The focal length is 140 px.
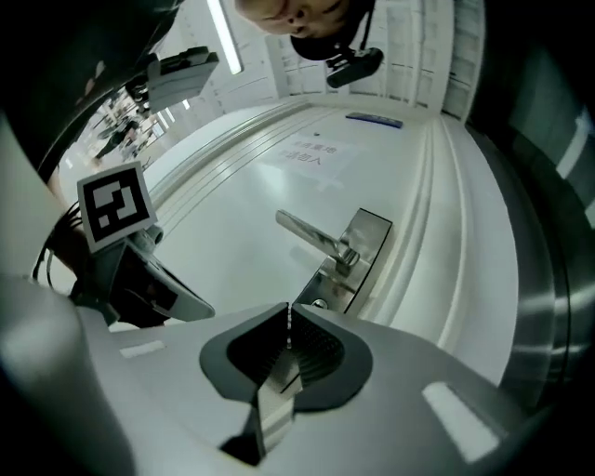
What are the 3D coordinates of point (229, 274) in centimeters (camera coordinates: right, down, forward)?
(-12.9, 7.7, 25.0)

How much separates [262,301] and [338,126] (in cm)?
72.6

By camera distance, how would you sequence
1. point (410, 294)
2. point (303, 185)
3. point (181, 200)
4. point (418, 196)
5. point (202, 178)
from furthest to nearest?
point (202, 178)
point (181, 200)
point (303, 185)
point (418, 196)
point (410, 294)

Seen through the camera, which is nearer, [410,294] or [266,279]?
[410,294]

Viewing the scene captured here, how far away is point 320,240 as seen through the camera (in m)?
0.176

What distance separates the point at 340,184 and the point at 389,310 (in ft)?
0.913

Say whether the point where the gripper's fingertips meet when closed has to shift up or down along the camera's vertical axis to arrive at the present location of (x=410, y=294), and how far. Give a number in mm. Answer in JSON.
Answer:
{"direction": "down", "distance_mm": 22}

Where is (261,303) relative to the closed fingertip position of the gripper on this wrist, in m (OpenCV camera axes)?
(-0.049, 0.058, 0.104)

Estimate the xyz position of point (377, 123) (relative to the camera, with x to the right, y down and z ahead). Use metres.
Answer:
(0.398, -0.545, 0.519)

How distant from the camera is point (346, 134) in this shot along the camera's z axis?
0.475m

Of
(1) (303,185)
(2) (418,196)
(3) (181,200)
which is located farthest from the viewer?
(3) (181,200)

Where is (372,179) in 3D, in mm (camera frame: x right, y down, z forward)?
(189, -136, 310)

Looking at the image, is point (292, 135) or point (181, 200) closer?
point (181, 200)

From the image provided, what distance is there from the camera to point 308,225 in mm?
187

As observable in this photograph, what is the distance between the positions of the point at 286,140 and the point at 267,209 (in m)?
0.395

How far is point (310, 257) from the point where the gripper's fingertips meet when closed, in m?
0.136

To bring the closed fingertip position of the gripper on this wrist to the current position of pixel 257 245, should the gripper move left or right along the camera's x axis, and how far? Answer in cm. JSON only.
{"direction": "left", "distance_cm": 6.9}

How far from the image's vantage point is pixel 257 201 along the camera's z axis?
34.6cm

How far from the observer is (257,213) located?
322 millimetres

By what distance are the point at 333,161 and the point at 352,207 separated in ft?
0.628

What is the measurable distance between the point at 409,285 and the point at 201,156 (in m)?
0.906

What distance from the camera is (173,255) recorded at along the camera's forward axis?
1.036 feet

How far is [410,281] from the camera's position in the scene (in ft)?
0.491

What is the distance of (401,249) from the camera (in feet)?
0.607

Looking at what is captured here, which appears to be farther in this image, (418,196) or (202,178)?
(202,178)

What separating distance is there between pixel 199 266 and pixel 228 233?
100 millimetres

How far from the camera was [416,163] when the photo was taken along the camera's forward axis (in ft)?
1.043
